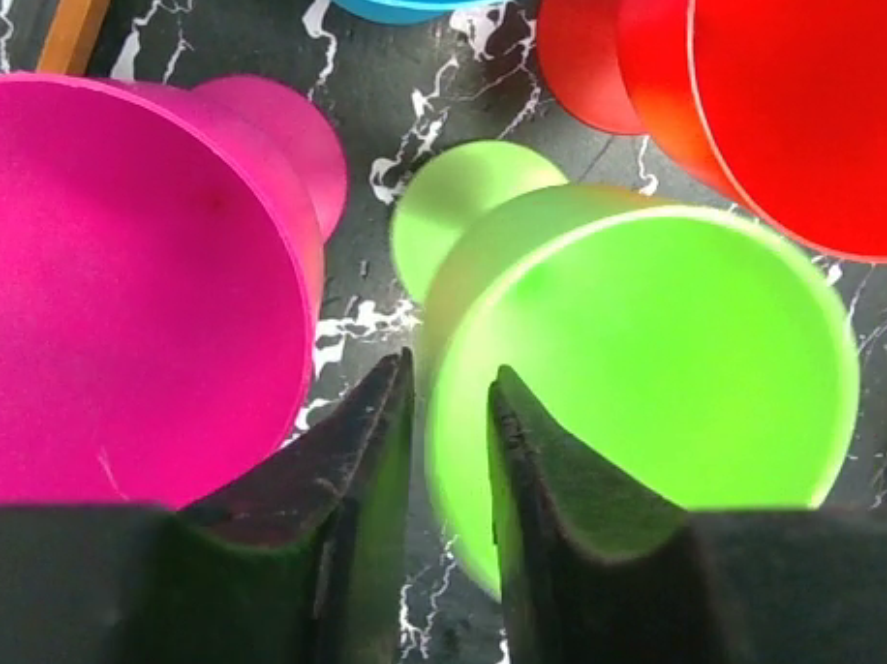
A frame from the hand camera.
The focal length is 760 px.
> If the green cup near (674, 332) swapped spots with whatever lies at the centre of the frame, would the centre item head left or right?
Right
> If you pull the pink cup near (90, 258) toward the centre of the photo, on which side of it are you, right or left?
Right
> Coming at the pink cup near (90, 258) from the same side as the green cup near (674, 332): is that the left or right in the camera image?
Right
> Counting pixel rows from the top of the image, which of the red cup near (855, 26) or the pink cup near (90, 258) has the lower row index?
The red cup
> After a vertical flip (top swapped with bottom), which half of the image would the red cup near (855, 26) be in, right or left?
Right
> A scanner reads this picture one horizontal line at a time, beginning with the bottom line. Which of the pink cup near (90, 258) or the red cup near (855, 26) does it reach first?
The pink cup
